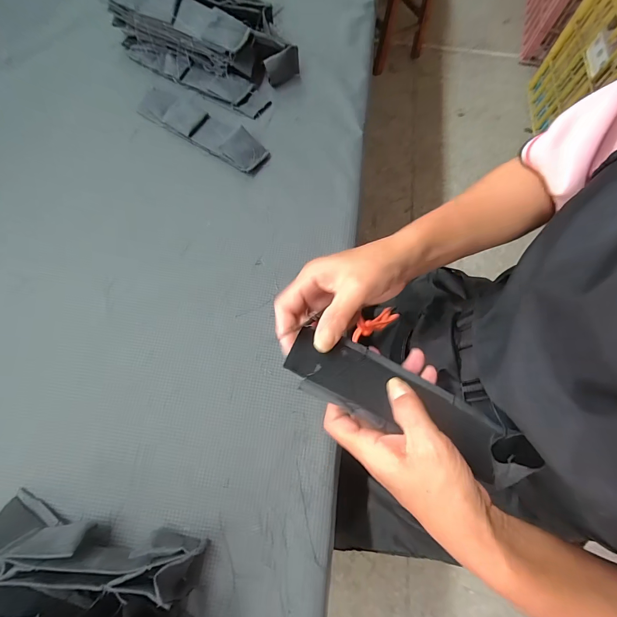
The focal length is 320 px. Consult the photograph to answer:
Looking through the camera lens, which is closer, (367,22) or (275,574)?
(275,574)

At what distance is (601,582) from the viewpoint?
0.617 feet

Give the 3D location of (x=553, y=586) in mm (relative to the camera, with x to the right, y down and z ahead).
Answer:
(138, 157, 179)

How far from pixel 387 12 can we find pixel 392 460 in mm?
1957

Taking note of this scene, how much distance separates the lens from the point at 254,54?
46.1 centimetres

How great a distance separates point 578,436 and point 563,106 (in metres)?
1.70

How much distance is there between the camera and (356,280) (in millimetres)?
230

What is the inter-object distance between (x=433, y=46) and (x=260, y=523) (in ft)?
7.13

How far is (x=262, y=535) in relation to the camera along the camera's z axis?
0.976 ft

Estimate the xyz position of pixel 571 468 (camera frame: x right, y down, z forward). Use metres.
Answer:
(0.142, 0.086, 0.171)

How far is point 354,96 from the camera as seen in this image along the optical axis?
1.600ft

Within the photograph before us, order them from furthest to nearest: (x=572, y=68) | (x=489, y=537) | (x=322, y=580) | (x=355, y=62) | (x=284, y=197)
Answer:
(x=572, y=68) → (x=355, y=62) → (x=284, y=197) → (x=322, y=580) → (x=489, y=537)

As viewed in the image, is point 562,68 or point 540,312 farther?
point 562,68

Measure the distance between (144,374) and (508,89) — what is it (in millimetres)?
1992

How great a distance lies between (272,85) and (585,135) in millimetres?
415

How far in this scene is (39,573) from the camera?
23.6 centimetres

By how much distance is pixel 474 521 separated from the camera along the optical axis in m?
0.18

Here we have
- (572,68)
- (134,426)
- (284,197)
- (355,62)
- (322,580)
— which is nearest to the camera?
(322,580)

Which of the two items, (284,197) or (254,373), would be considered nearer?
(254,373)

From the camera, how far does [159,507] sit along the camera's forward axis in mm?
300

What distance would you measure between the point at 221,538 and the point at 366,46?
0.71 meters

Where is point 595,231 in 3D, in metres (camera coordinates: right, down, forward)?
(0.157, -0.042, 0.173)

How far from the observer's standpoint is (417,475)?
0.19m
